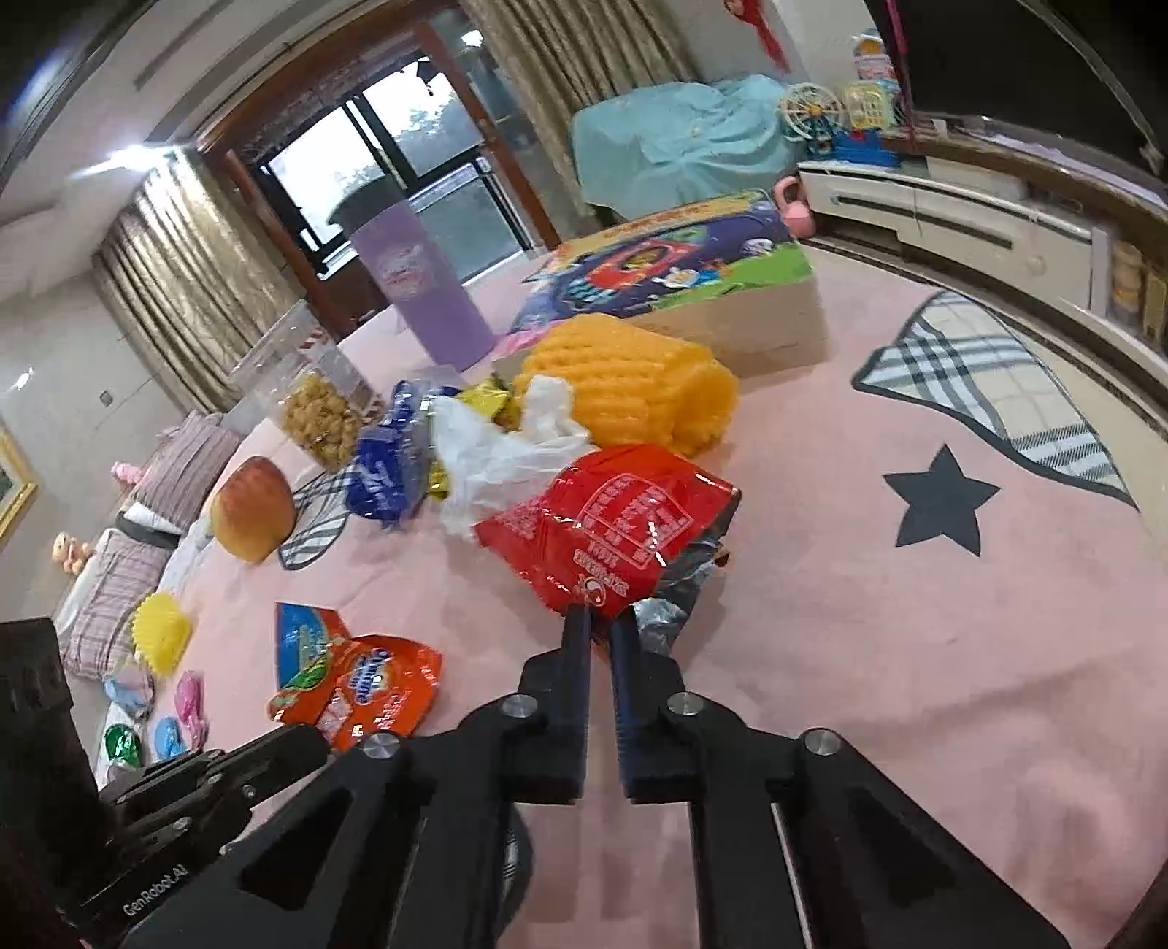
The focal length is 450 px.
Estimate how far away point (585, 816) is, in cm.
10.7
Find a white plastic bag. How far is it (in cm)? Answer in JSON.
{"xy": [496, 469], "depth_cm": 14.3}
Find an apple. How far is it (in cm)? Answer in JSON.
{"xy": [253, 512], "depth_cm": 29.8}
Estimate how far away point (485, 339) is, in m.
0.375
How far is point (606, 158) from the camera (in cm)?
158.8
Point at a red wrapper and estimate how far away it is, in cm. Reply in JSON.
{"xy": [602, 535], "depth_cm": 11.6}
